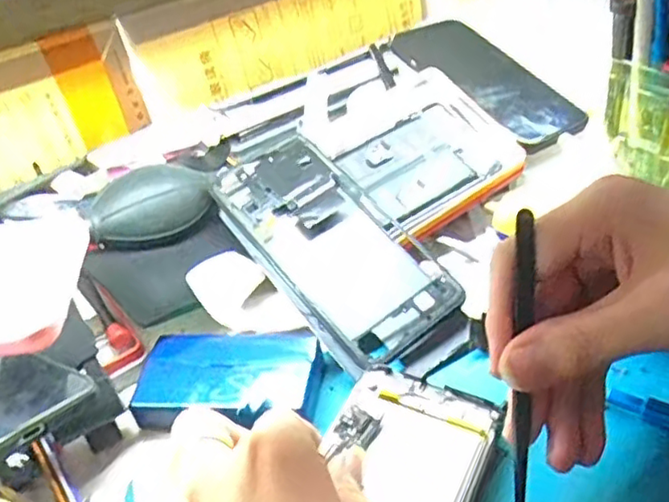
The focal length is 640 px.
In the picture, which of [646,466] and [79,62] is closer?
[79,62]

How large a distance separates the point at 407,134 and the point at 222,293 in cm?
15.8

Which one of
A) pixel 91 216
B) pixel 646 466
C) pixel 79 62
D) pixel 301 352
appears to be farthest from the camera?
pixel 91 216

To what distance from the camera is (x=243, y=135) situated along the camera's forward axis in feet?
1.547

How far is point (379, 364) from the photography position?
1.063 feet

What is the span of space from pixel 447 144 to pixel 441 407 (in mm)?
184

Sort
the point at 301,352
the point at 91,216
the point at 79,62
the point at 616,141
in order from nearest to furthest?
1. the point at 79,62
2. the point at 301,352
3. the point at 91,216
4. the point at 616,141

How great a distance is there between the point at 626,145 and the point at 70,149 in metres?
0.316

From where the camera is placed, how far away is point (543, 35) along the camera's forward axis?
0.460 meters

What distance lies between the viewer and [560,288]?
0.870ft

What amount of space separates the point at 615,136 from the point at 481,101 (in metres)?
0.090

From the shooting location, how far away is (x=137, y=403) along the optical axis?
1.022 feet

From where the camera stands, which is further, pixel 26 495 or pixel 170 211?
pixel 170 211

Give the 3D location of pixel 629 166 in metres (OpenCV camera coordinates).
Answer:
(0.182, -0.052, 0.395)

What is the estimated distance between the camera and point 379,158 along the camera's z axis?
41.4 centimetres

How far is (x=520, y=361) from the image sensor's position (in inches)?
9.55

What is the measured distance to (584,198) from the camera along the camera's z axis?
0.827 feet

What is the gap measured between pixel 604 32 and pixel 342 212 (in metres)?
0.195

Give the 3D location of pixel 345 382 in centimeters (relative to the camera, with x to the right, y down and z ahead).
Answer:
(0.6, 6.8, 33.1)

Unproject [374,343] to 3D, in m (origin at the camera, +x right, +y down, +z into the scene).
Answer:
(0.022, 0.050, 0.346)

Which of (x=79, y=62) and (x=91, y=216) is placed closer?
(x=79, y=62)

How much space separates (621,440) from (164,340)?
23.1 centimetres

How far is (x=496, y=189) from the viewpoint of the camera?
40.8 cm
